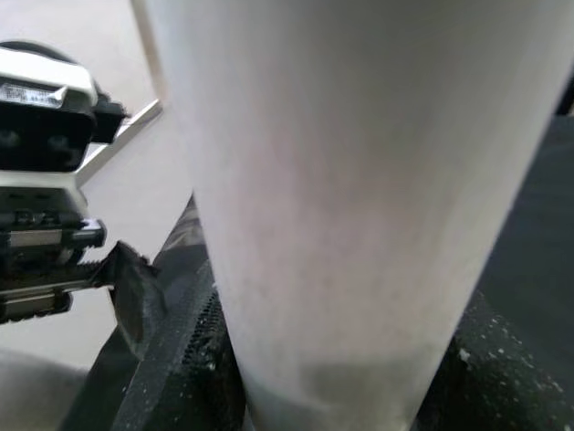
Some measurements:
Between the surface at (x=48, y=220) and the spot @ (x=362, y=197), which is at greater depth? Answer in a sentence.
That would be the surface at (x=48, y=220).
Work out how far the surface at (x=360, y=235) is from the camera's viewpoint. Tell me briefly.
Estimated at 4.8 cm.
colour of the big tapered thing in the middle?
It's a pale greyish white.
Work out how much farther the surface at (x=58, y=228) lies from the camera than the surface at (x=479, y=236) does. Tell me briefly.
Approximately 11.4 cm.
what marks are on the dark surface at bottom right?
It's dotted with small white specks.
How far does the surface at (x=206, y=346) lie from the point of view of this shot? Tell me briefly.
Around 6.0 cm.
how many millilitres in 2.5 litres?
2500 ml
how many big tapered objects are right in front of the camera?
There is just one.
